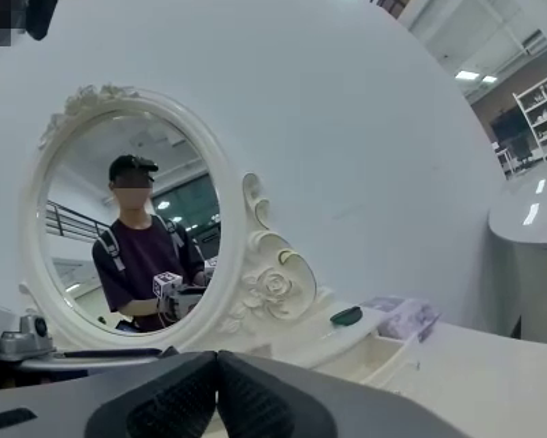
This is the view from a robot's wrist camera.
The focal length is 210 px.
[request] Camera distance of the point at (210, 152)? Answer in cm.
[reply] 42.5 centimetres
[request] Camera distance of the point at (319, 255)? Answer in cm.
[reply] 47.5 centimetres
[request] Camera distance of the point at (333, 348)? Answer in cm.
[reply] 26.9 centimetres
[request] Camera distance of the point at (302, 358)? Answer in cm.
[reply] 26.7 centimetres
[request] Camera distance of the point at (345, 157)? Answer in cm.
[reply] 56.3 centimetres
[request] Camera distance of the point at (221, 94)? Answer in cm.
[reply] 49.4 centimetres
